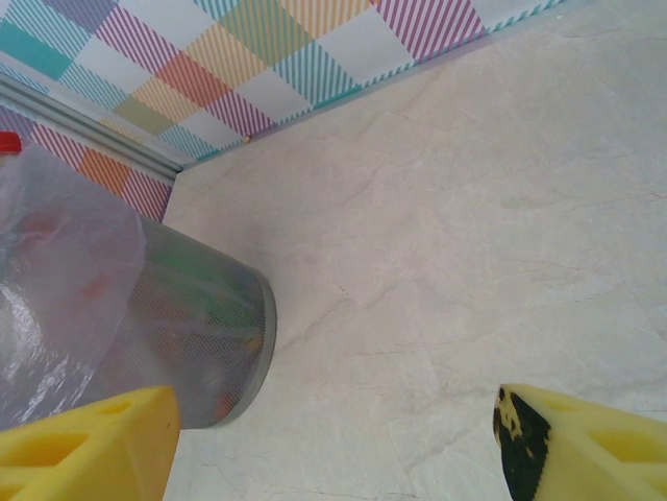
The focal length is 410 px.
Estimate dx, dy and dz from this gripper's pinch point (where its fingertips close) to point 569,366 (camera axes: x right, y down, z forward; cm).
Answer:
(16.1, 4.2, 18.1)

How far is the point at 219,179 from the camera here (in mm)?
718

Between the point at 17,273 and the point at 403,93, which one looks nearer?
the point at 17,273

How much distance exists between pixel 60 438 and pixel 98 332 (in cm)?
27.0

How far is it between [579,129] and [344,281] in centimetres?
25.2

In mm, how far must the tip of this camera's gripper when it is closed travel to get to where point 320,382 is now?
334

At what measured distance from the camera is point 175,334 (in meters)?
0.377

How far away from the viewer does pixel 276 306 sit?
49.9 cm

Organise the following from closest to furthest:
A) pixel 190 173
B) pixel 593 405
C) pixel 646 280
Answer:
1. pixel 593 405
2. pixel 646 280
3. pixel 190 173

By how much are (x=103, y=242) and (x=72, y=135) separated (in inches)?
22.75

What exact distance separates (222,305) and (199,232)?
305mm

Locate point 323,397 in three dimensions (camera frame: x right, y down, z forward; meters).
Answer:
(-0.005, 0.144, 0.405)

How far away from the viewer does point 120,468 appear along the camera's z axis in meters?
0.070

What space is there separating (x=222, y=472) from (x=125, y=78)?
583mm

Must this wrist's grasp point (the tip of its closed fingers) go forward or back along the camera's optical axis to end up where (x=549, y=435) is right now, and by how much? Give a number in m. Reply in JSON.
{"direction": "back", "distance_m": 0.022}

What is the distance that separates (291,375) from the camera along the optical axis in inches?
17.45

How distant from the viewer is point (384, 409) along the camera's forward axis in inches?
14.01

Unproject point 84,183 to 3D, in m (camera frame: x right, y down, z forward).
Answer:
(-0.202, -0.057, 0.336)

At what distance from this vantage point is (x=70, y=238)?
0.992 feet

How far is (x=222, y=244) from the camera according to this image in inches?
25.02

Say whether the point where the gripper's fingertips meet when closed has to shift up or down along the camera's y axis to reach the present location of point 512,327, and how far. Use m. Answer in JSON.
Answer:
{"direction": "down", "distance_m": 0.022}

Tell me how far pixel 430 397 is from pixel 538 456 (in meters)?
0.272

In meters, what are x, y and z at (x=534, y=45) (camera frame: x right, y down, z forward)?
(0.191, -0.192, 0.378)

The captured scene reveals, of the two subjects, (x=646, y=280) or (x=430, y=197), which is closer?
(x=646, y=280)

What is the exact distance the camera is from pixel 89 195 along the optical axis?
331 millimetres

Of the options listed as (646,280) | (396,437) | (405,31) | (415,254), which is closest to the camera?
(646,280)

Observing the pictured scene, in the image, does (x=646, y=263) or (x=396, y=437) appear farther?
(x=396, y=437)
